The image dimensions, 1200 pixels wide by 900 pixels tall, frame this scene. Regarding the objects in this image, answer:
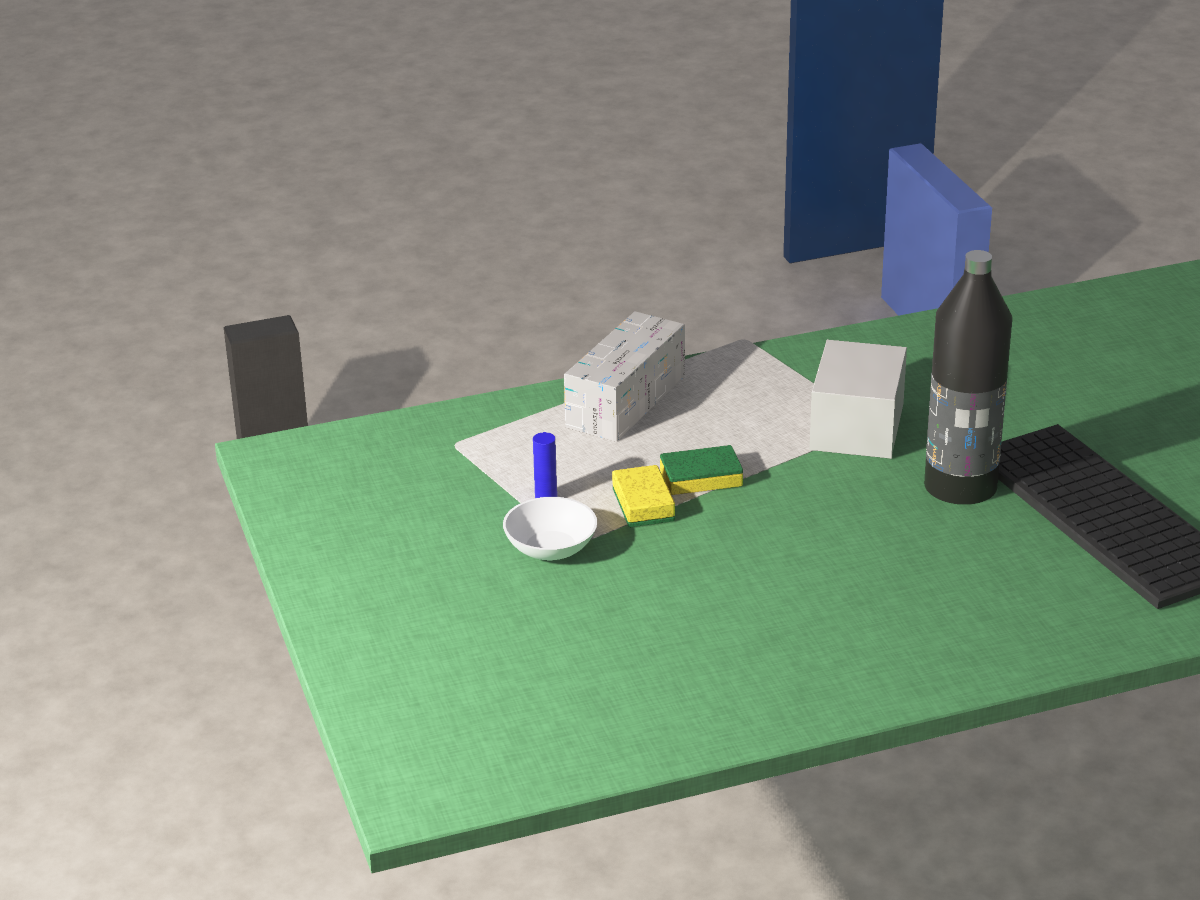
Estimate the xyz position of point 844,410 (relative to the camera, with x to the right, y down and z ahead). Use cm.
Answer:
(29.9, -4.8, 281.8)

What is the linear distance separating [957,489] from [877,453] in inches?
5.30

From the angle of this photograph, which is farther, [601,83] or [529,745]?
[601,83]

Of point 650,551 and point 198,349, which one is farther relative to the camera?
point 198,349

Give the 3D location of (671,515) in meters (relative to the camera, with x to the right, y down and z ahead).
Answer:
(0.085, 0.078, 2.726)

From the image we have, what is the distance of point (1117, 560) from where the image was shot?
2.627m

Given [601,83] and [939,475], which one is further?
[601,83]

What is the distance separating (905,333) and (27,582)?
185.5cm

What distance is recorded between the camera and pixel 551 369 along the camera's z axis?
480.6 centimetres

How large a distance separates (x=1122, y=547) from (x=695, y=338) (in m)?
2.321

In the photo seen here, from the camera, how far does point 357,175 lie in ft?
18.418

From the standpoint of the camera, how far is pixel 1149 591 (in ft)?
8.448

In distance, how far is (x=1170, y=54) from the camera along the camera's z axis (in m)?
6.162

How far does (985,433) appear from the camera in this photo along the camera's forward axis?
270.4 cm

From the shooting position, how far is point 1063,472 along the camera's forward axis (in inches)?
109.38

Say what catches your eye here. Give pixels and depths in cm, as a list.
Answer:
- box (858, 399): 280.5 cm

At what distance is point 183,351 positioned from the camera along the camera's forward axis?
489.6 cm

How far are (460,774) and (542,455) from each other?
0.503 m
